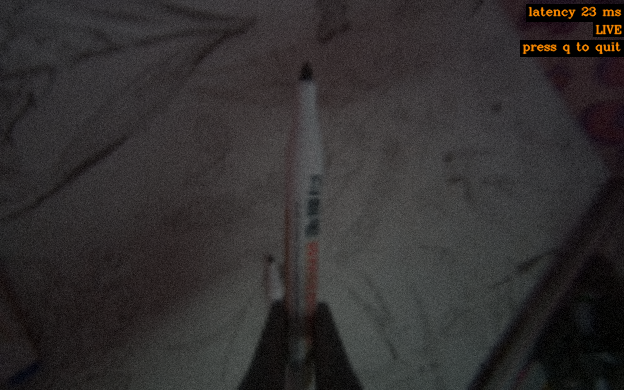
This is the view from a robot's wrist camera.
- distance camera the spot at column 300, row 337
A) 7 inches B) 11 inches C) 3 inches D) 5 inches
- C) 3 inches
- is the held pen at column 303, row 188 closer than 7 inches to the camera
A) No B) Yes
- B) Yes
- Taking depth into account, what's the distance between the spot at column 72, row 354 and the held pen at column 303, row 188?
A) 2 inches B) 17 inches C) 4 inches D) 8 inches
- D) 8 inches
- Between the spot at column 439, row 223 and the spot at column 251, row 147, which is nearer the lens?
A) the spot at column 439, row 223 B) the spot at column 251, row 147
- B) the spot at column 251, row 147
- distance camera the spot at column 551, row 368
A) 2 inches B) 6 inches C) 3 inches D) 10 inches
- D) 10 inches
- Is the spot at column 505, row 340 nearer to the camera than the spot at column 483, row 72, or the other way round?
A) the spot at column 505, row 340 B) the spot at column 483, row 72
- A) the spot at column 505, row 340
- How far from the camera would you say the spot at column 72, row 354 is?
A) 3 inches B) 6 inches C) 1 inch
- B) 6 inches
